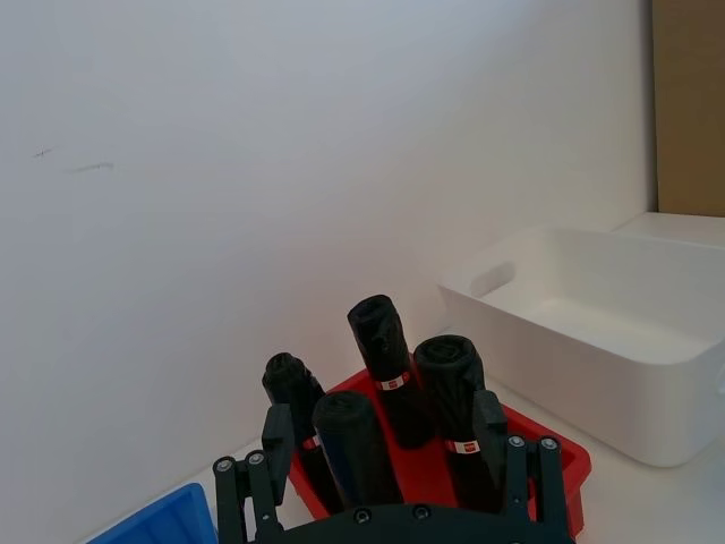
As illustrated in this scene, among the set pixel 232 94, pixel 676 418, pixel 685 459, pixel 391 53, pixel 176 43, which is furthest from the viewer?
pixel 391 53

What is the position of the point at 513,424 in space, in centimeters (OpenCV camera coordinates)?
(12.0, 12.7, 35.6)

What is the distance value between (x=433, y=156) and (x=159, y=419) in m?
0.45

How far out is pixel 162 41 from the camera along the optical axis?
16.42 inches

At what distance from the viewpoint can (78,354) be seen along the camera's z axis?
42.5 centimetres

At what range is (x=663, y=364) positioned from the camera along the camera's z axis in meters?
0.30

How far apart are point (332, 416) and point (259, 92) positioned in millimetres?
349

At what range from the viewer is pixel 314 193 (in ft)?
1.70

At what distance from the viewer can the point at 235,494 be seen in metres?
0.15

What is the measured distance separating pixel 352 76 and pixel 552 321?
39.6 cm

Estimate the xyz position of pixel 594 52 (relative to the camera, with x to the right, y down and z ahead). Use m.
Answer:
(0.367, -0.340, 0.706)

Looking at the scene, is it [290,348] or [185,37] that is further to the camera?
[290,348]

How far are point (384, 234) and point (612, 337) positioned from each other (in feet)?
0.98

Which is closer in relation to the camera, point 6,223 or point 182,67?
point 6,223

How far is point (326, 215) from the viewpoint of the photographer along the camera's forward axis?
531mm

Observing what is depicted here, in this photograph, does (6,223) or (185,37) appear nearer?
(6,223)

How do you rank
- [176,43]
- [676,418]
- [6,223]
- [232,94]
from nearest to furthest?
[676,418]
[6,223]
[176,43]
[232,94]

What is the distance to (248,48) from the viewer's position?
1.496 feet

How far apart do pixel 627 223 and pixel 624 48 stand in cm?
30.0

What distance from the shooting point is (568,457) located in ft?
1.04

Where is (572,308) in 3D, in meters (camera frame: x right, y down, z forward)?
(0.275, 0.057, 0.588)

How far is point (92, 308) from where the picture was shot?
1.394ft

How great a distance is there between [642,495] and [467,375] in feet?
0.63
